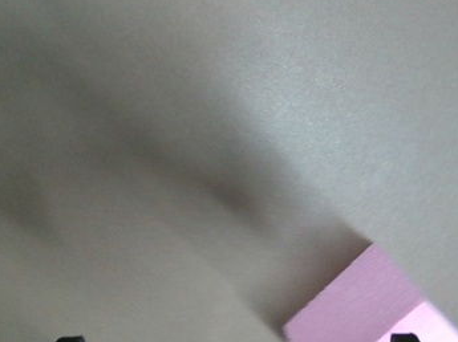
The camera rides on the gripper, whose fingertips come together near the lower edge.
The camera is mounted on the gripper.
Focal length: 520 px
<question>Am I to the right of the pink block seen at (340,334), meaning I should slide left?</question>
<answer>no</answer>
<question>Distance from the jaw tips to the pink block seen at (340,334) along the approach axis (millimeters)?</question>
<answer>41 mm</answer>
